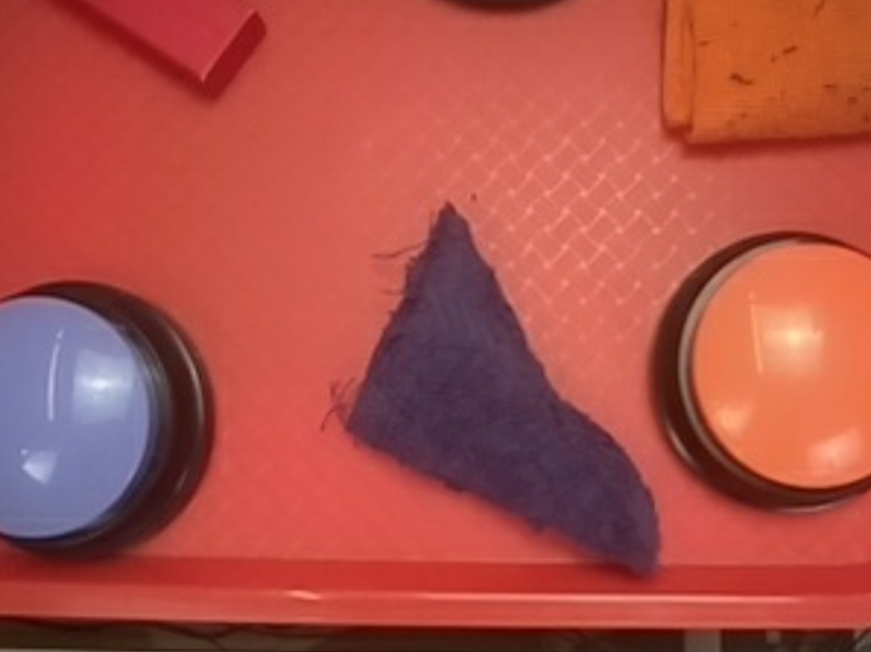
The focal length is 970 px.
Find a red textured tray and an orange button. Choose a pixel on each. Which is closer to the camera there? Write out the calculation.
Red textured tray: pixel (255, 220), depth ≈ 29.9 cm
Orange button: pixel (805, 369), depth ≈ 26.9 cm
Compare the depths: 26.9 < 29.9
Closer to the camera: orange button
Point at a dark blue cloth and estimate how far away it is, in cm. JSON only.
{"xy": [501, 404], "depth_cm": 28.3}
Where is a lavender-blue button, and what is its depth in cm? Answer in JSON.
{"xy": [56, 416], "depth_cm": 26.4}
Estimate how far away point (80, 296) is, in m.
0.28
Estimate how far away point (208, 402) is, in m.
0.29
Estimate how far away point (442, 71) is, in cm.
30.2
